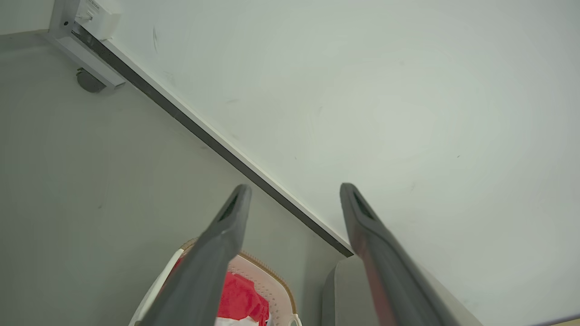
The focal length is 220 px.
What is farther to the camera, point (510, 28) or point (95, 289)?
point (510, 28)

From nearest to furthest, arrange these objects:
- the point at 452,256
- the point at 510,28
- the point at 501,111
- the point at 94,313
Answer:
1. the point at 94,313
2. the point at 510,28
3. the point at 501,111
4. the point at 452,256

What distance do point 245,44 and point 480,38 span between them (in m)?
0.580

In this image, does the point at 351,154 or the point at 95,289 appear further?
the point at 351,154

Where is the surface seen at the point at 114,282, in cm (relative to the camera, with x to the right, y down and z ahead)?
(-33.2, 20.5, 40.2)

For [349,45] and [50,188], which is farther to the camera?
[349,45]

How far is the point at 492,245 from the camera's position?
2.806ft

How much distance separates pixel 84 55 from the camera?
51.4 centimetres

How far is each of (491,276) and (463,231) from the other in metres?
0.361

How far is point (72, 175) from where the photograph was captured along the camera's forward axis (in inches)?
17.35

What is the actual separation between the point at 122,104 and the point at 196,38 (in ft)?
0.931

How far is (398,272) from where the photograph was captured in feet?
0.202

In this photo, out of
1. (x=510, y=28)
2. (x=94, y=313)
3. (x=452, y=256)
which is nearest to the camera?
(x=94, y=313)

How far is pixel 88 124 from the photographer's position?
515 millimetres

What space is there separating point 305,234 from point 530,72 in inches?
32.92

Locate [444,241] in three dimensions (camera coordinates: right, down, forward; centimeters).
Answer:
(62.7, 27.7, 88.4)

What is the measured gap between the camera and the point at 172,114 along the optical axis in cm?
71.4

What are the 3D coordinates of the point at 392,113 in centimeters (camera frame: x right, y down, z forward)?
(29.5, -17.4, 63.3)

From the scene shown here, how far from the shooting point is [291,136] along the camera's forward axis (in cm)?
71.4

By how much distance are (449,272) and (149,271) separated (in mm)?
1180

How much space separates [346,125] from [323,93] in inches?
4.71

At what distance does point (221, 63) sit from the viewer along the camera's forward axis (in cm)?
61.4

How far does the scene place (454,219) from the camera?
2.678 feet
